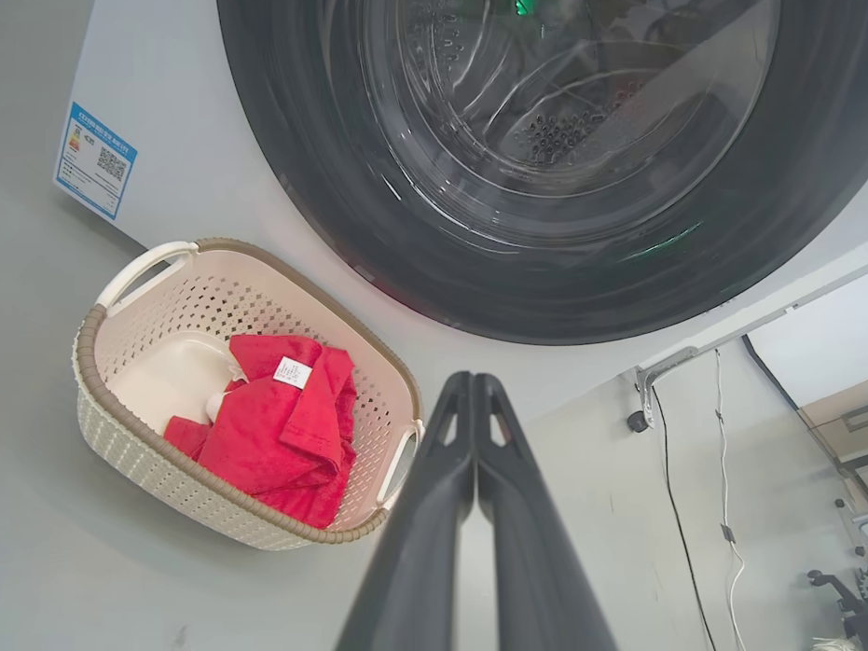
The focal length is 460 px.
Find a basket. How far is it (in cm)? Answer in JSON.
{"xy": [150, 346], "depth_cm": 44.1}
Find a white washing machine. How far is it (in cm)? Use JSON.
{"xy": [572, 169], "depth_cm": 38.6}
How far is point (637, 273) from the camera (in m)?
0.347
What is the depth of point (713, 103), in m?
0.314
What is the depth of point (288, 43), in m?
0.310
